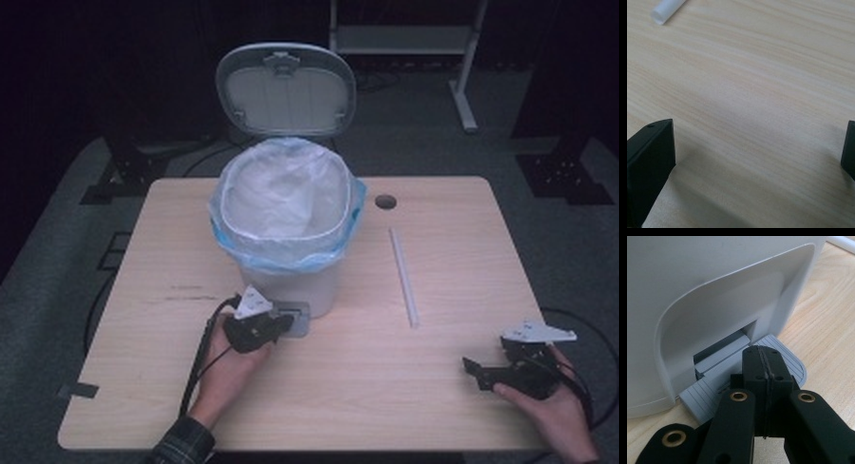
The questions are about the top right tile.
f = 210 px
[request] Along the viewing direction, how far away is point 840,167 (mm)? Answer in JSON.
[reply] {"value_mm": 103}
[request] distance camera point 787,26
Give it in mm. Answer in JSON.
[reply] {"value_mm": 148}
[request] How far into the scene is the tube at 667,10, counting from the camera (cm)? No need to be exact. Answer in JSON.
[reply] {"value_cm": 15}
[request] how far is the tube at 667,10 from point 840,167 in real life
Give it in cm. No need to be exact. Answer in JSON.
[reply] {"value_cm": 15}
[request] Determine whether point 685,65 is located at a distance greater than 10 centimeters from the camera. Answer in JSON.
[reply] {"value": true}
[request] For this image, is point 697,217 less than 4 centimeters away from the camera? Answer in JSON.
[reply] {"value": false}
